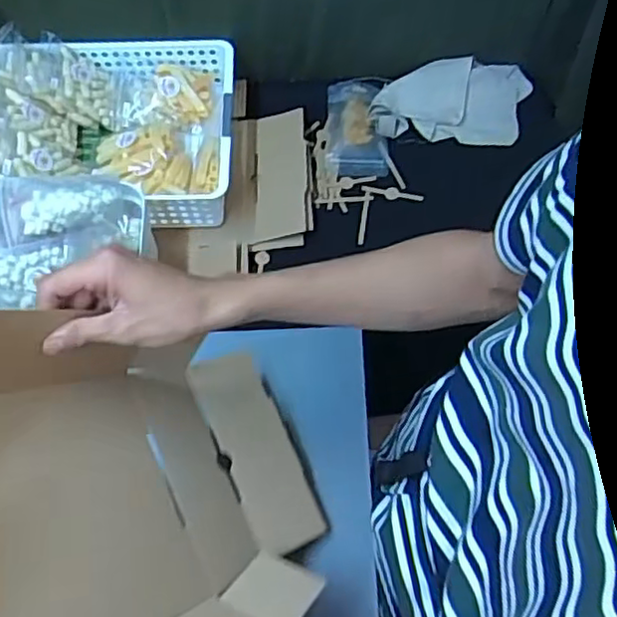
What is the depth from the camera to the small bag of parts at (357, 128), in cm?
95.6
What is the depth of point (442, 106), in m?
0.942
